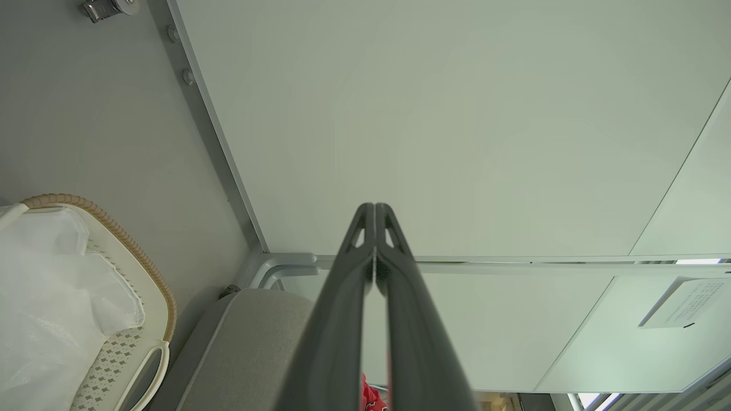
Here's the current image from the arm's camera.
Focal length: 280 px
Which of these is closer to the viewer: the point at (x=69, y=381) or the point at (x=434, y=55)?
The point at (x=69, y=381).
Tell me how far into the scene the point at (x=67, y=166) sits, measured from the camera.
44.4 centimetres.
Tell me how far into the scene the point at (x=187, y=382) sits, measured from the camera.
57.9 centimetres.
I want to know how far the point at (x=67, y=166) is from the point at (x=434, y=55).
72.8 centimetres.
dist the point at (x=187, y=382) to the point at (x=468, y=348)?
112.0 centimetres.
